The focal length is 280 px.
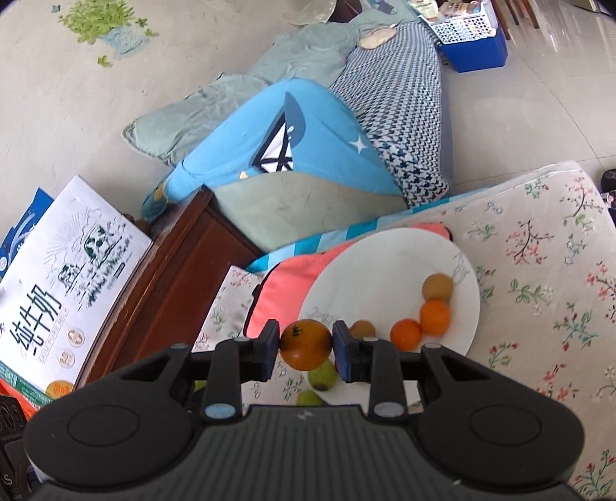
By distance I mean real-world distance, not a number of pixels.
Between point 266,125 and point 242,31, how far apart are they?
1.321m

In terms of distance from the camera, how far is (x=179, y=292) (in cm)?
45.5

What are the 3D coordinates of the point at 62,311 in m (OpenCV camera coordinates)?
(-0.390, 0.085, 0.335)

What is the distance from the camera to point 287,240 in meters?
0.548

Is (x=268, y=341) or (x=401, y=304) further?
(x=401, y=304)

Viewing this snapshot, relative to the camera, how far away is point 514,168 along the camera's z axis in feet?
2.162

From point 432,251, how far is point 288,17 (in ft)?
6.507

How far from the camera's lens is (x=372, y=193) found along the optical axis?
1.288 ft

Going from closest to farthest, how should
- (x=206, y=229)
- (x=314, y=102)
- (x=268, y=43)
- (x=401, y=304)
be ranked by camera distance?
1. (x=401, y=304)
2. (x=314, y=102)
3. (x=206, y=229)
4. (x=268, y=43)

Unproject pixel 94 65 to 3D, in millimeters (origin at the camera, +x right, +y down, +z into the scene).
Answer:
(-746, -688, 631)

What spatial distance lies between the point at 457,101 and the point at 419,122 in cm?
78.5

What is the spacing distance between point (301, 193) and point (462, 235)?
0.809 ft

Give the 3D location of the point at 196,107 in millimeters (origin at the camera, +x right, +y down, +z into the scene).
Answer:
(-352, -500, 804)

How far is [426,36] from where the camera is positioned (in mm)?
1065

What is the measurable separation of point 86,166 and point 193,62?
64.2 centimetres

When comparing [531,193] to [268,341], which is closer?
[268,341]

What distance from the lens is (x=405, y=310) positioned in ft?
0.893

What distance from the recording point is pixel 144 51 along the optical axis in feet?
2.522

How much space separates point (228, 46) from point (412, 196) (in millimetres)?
1224

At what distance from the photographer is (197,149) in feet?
1.521

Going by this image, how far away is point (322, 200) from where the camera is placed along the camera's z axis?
0.435m

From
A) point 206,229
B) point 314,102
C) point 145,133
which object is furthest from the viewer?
point 145,133

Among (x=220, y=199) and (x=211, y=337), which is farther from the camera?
(x=220, y=199)
